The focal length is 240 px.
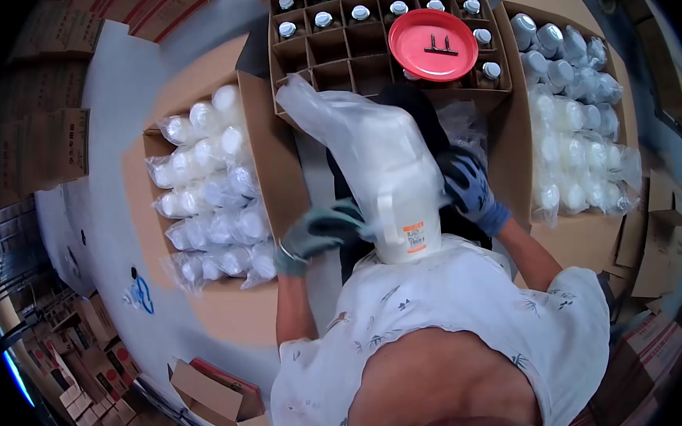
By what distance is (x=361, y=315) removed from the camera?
25.2 cm

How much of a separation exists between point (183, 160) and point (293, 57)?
1.670ft

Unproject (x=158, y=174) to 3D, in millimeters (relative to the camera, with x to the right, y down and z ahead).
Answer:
(-698, -141, 725)

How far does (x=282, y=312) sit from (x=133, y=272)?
6.427 ft

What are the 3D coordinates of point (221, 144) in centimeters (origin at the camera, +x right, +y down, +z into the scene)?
(-36.3, -20.6, 64.8)

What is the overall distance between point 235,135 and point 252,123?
0.211 feet

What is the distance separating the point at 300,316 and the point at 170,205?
0.724 meters

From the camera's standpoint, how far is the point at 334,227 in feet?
1.078

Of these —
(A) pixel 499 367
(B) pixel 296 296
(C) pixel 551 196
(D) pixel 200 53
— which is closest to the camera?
(A) pixel 499 367

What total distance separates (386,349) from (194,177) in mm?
817

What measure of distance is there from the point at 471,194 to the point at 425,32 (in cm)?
49.5

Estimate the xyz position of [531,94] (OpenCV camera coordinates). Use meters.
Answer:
(0.518, -0.319, 0.444)

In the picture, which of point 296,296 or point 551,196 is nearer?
point 296,296

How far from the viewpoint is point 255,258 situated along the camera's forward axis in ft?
2.435

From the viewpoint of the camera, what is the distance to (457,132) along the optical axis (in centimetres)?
65.5

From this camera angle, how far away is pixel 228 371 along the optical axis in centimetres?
140.6

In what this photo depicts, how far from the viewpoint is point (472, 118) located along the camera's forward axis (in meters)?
0.621

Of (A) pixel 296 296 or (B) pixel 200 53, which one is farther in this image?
(B) pixel 200 53

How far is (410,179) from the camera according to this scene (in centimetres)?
29.5

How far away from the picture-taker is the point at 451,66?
499 millimetres

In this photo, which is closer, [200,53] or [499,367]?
[499,367]

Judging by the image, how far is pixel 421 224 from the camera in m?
0.352

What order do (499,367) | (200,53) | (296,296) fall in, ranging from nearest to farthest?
(499,367) → (296,296) → (200,53)
